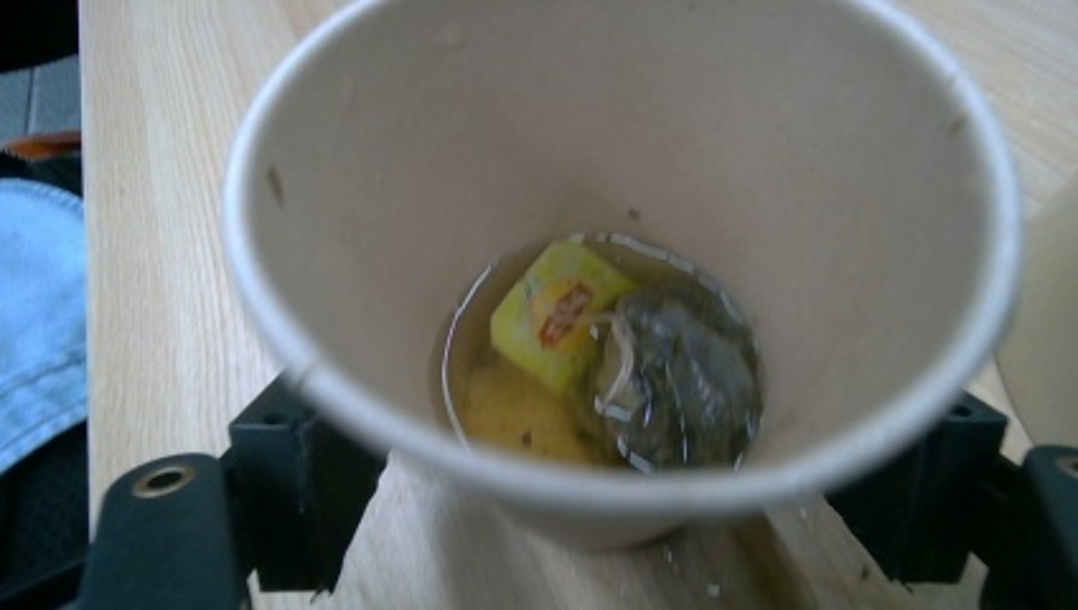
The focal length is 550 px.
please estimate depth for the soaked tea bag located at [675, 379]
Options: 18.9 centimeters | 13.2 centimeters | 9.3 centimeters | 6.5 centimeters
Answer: 9.3 centimeters
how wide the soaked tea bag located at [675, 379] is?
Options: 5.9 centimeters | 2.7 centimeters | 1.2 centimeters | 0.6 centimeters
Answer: 2.7 centimeters
